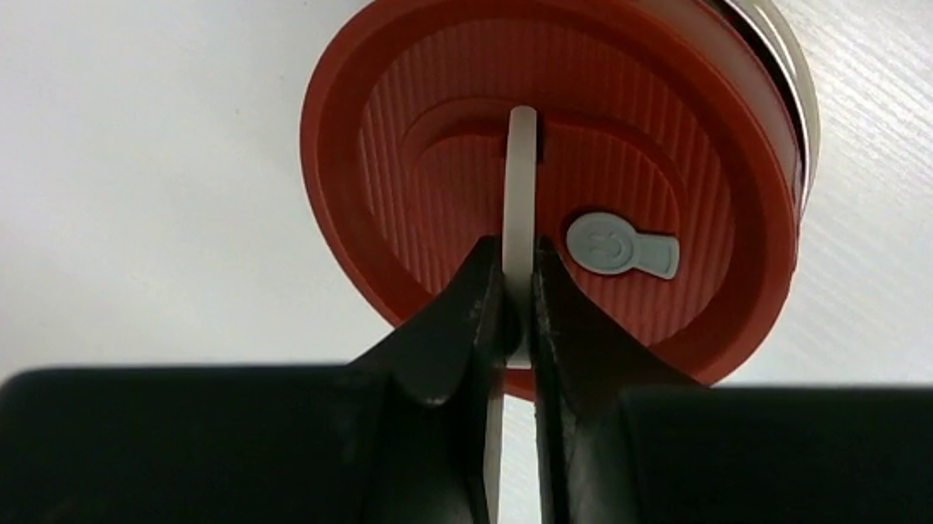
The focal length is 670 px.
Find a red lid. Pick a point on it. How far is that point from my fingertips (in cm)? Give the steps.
Where the fingertips would meet: pixel (515, 251), depth ≈ 14.9 cm
Red lid: pixel (666, 121), depth ≈ 12.4 cm
Forward = object depth − fingertip depth = 12.4 − 14.9 = -2.5 cm
Right of the fingertips ≈ 2.8 cm
Down from the fingertips ≈ -2.7 cm
Straight-line distance = √(forward² + right² + down²) = √((-2.5)² + 2.8² + (-2.7)²) = 4.6 cm
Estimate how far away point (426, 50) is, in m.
0.132
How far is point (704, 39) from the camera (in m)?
0.118
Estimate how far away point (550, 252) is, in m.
0.129
